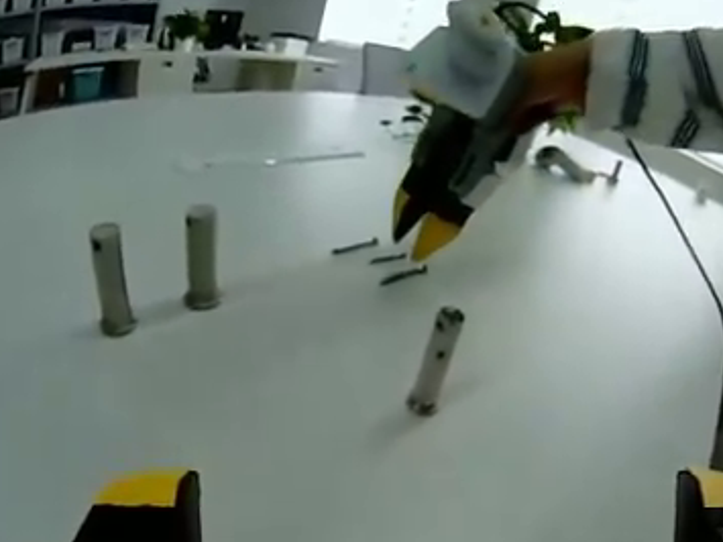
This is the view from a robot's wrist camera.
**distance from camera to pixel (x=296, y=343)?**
0.259 meters from the camera.

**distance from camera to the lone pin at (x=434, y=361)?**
0.205 meters from the camera.

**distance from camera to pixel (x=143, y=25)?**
3.832 meters from the camera.

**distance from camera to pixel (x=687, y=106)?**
0.222 meters from the camera.

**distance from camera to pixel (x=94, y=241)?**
0.203 meters from the camera.

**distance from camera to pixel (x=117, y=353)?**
0.221 meters from the camera.

